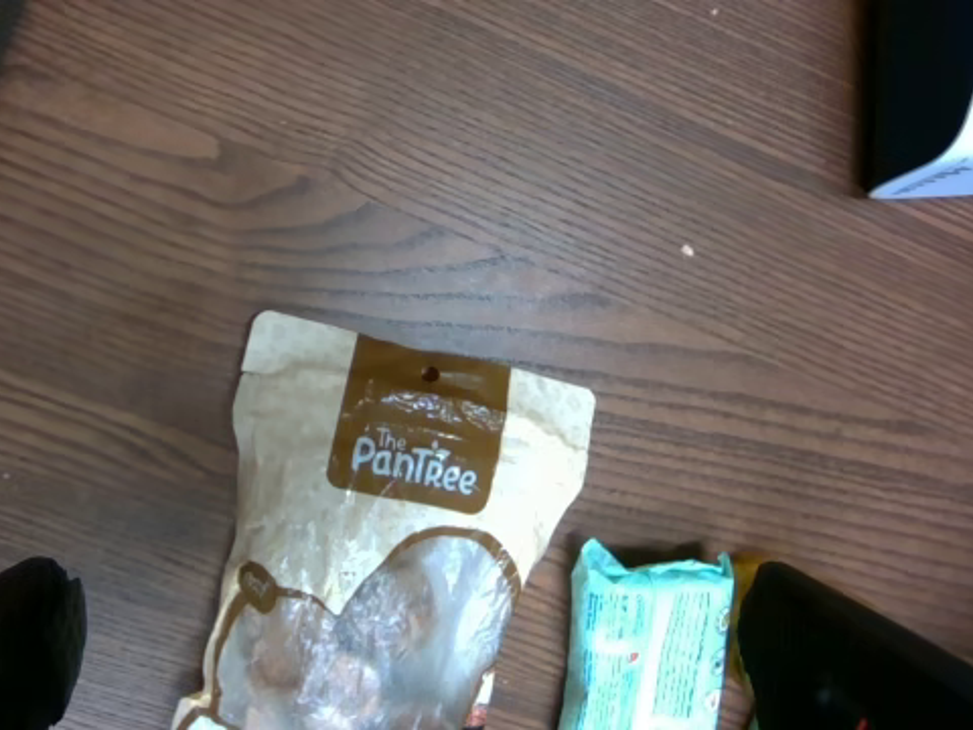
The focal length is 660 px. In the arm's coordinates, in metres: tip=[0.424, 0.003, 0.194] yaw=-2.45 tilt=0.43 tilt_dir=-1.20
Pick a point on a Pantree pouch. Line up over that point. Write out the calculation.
Pantree pouch: pixel (414, 449)
Where the gripper would land: (327, 429)
Offset right in the picture ≈ 0.036 m
Offset up in the picture ≈ -0.009 m
Picture right, in the arm's axes = (cos(yaw), sin(yaw)) = (cos(-2.45), sin(-2.45)) = (-0.770, -0.638)
Picture up, in the arm's axes = (-sin(yaw), cos(yaw)) = (0.638, -0.770)
Move = offset right × picture right + offset up × picture up = 0.036 × (-0.770, -0.638) + (-0.009) × (0.638, -0.770) = (-0.033, -0.016) m
New position = tip + move = (0.424, 0.003) + (-0.033, -0.016) = (0.391, -0.013) m
Length of the move = √((-0.033)² + (-0.016)²) = 0.037 m
Already lined up (within 0.02 m)? 0.037 ≥ 0.02, so no
